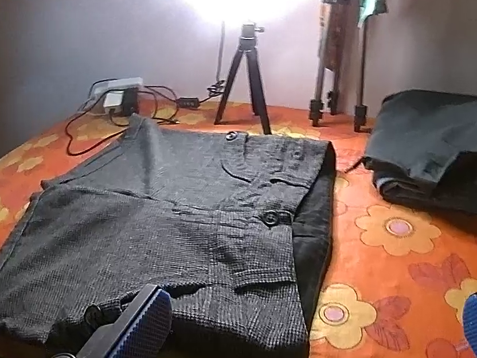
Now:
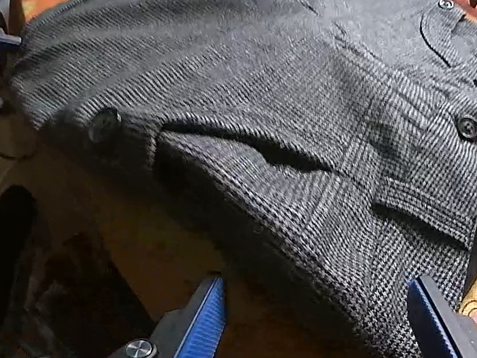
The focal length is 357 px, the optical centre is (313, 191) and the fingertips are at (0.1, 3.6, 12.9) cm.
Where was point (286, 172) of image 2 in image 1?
[184, 298]
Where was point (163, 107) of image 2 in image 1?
[110, 297]
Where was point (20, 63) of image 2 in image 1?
out of view
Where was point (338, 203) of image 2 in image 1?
[215, 297]
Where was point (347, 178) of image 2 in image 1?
[215, 284]
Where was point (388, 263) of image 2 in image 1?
[252, 309]
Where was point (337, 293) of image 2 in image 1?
[231, 330]
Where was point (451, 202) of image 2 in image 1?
[274, 265]
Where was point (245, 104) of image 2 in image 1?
[146, 276]
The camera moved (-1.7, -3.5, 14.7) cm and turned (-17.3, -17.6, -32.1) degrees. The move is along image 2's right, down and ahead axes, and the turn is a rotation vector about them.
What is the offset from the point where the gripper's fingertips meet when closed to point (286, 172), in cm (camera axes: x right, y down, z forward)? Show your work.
Match in image 1: (184, 298)
Lens distortion: too large to triangulate
Estimated depth ≈ 16.4 cm
Right of the camera = (x - centre x) * depth / focal length = (286 - 313) * 16.4 / 357 = -1.2 cm
Down from the camera = (y - centre y) * depth / focal length = (172 - 191) * 16.4 / 357 = -0.9 cm
From the fingertips = (right, down, depth) - fingertips = (-1.2, -0.9, 16.4) - (0.1, 3.6, 12.9) = (-1.3, -4.5, 3.5) cm
Would closing now pinch that exact spot? no
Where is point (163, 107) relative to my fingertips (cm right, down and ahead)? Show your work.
Match in image 1: (110, 297)
Lens distortion: too large to triangulate
Estimated depth ≈ 16.1 cm
Right of the camera ≈ -7.4 cm
Down from the camera ≈ -4.1 cm
From the fingertips = (right, down, depth) - fingertips = (-7.4, -4.1, 16.1) - (0.1, 3.6, 12.9) = (-7.5, -7.7, 3.2) cm
Would closing now pinch that exact spot? no
